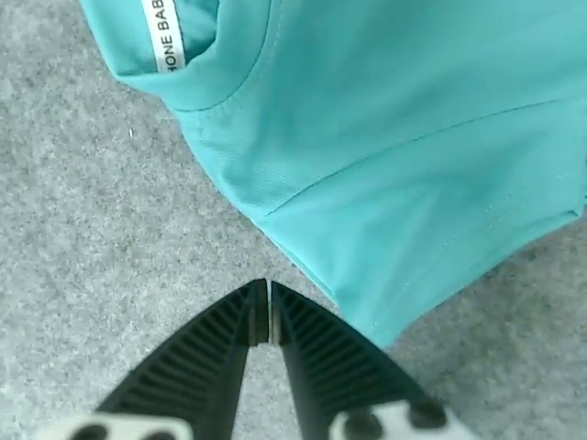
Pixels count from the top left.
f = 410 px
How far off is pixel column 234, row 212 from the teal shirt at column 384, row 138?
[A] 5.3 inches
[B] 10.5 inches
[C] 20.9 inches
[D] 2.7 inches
D

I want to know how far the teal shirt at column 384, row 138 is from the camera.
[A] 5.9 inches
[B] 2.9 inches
A

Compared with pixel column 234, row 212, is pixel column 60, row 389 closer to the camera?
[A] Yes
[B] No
B

